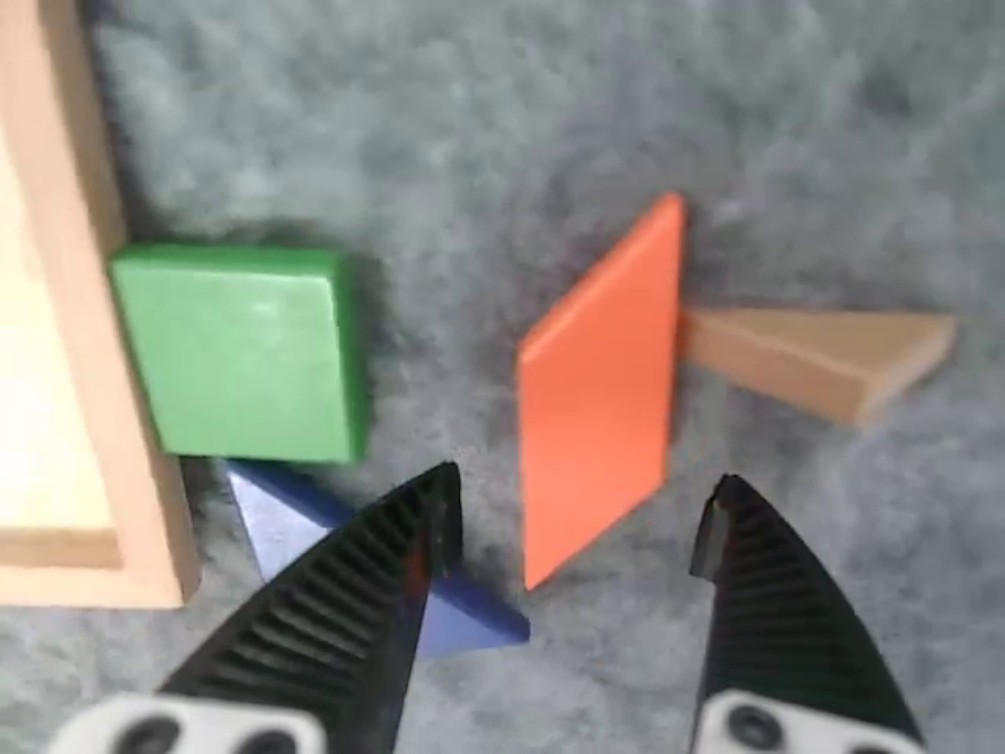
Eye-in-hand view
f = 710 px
Input: I'd like to know which is nearer the camera: the dark blue triangle at [275, 511] or the tan triangle at [817, 358].
Output: The tan triangle.
